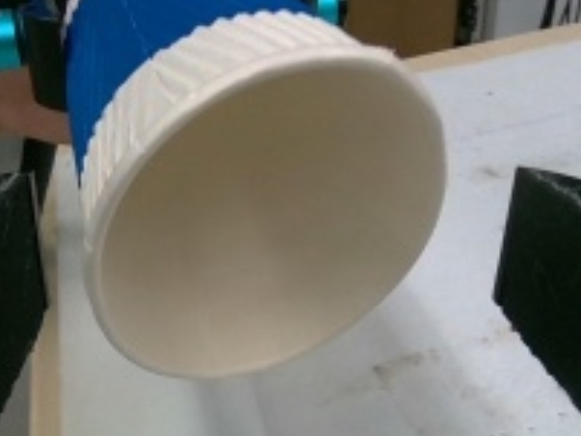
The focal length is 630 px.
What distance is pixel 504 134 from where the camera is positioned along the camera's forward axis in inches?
18.43

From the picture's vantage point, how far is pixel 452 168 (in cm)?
43.0

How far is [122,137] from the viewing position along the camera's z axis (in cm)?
9.7

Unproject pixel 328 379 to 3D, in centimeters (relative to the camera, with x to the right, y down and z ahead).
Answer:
(1.6, 7.1, 27.8)

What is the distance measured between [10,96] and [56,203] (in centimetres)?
14.4

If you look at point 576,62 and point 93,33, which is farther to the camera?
point 576,62

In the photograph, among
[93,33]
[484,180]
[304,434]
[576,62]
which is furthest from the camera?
[576,62]

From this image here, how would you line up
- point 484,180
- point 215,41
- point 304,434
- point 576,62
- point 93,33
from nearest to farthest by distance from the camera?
point 215,41
point 93,33
point 304,434
point 484,180
point 576,62

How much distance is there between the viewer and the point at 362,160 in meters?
0.117

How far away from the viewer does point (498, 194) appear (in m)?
0.400

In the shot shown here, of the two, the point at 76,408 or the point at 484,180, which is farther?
the point at 484,180

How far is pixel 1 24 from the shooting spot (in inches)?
5.81

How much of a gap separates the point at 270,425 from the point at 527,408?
10.3 cm

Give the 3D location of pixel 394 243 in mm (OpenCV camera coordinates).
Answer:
(21, 5, 130)

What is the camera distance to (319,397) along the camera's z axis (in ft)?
0.883

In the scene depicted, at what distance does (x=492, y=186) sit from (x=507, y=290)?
1.005ft

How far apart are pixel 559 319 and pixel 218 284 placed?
58 mm

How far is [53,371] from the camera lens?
0.962 ft

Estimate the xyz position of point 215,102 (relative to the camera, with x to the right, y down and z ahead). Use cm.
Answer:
(-1.1, -1.7, 9.4)

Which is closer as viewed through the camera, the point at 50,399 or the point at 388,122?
the point at 388,122

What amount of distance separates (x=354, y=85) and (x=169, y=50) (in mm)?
31

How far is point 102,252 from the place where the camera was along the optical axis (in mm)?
100
